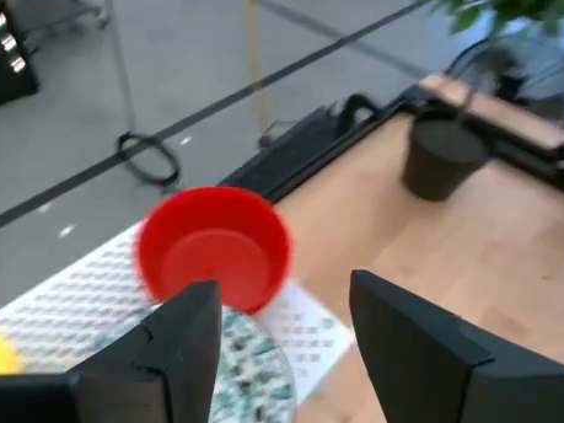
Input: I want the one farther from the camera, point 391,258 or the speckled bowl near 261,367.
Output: Of point 391,258 and the speckled bowl near 261,367, the camera is farther from point 391,258.
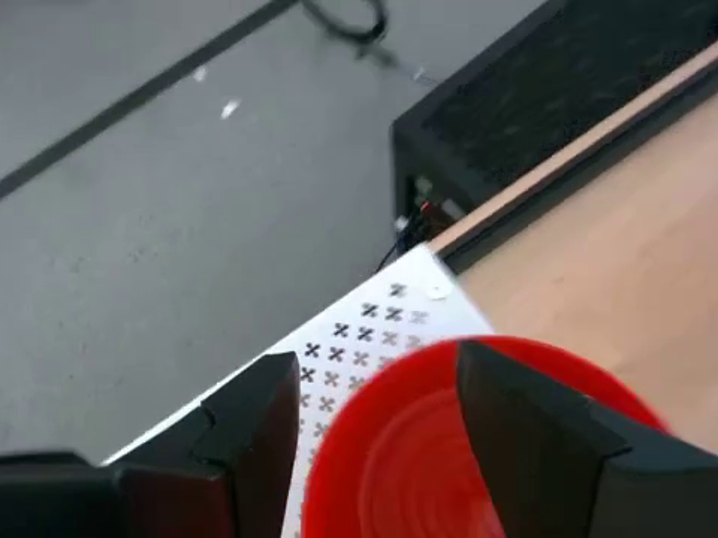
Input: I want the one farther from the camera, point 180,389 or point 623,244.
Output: Of point 180,389 and point 623,244, the camera is farther from point 180,389.
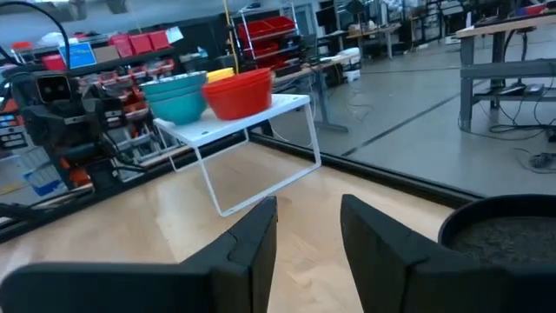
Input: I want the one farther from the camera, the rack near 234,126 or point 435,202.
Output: Of the rack near 234,126 and point 435,202, the camera is farther from the rack near 234,126.
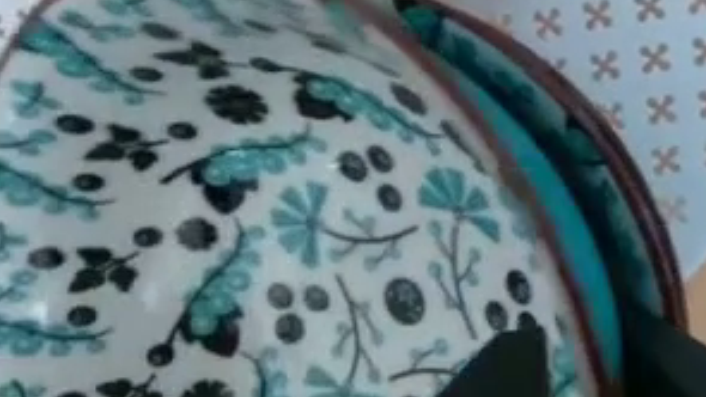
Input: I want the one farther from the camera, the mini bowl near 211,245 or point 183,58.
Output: Of the mini bowl near 211,245 and point 183,58, the camera is farther from the mini bowl near 211,245.
